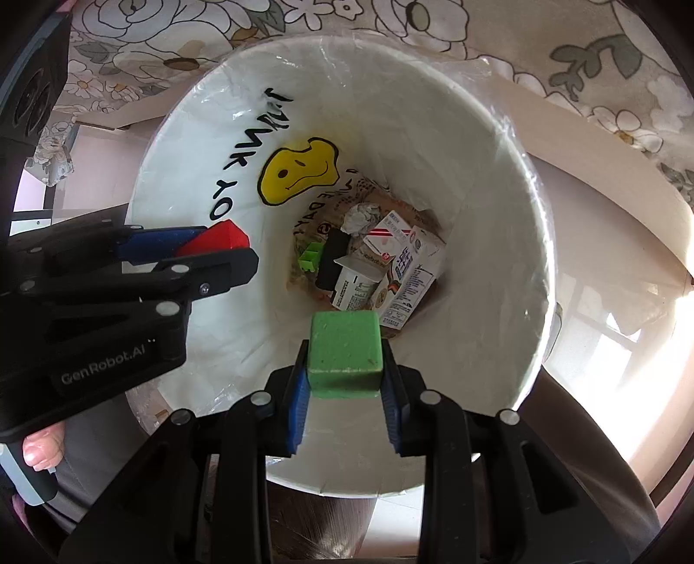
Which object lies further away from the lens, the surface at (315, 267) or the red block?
The surface at (315, 267).
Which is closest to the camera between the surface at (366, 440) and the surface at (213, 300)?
The surface at (366, 440).
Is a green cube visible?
Yes.
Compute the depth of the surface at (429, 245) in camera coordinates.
274 mm.
